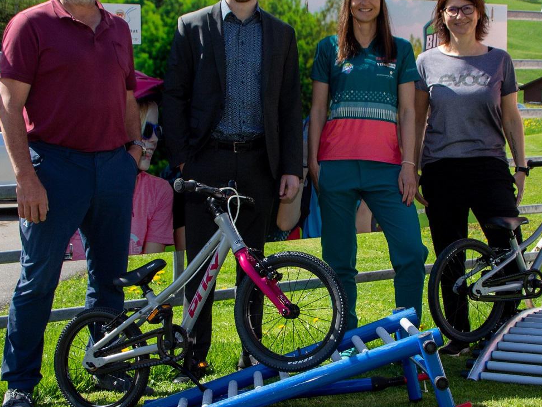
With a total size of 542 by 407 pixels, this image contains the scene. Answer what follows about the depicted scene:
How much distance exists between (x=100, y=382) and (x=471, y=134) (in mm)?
2482

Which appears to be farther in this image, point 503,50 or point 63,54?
point 503,50

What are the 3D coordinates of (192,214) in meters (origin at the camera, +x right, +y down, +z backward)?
(-0.41, 0.06, -4.60)

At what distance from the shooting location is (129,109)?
4.50 meters

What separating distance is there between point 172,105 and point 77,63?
577 millimetres

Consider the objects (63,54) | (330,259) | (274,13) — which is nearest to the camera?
(63,54)

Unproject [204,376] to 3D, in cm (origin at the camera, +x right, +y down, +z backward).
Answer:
(-37, 97, -499)

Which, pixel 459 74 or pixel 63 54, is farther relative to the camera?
pixel 459 74

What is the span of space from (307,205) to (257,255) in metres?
1.18

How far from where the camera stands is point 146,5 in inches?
200

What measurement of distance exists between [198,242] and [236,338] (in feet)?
5.71

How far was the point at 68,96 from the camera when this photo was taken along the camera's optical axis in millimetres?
4126

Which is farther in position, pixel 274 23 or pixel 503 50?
pixel 503 50

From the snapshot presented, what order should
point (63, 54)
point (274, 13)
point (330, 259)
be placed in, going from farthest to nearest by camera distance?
point (274, 13) → point (330, 259) → point (63, 54)

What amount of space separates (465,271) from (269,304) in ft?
4.84

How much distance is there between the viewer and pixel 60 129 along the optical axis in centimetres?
416

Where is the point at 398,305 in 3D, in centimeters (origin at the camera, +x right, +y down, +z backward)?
(73, 58, -495)

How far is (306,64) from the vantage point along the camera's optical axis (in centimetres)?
610

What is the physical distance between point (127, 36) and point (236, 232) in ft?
3.76

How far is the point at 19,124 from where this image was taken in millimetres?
4031

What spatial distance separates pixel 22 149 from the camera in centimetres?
406

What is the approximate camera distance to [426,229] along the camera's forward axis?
11.0m

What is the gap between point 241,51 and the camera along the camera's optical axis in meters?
4.51
